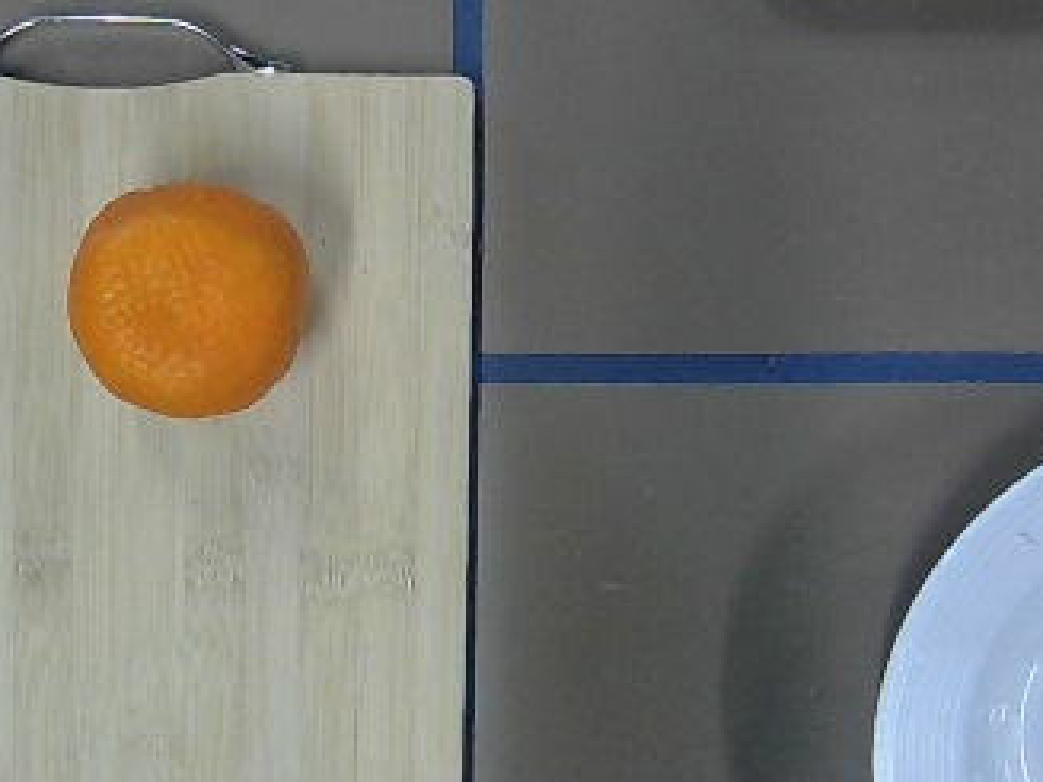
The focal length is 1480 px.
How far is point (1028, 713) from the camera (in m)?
0.486
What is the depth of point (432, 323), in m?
0.479
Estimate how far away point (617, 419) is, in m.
0.494
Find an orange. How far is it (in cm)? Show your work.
Location: (189, 301)
Opposite edges: (68, 300), (310, 300)
Span in the image = 310 − 68 = 242 px
Real span ≈ 6.9 cm
Distance = focal length × real span ÷ span in the image = 1480 × 6.9 ÷ 242 = 42.2 cm
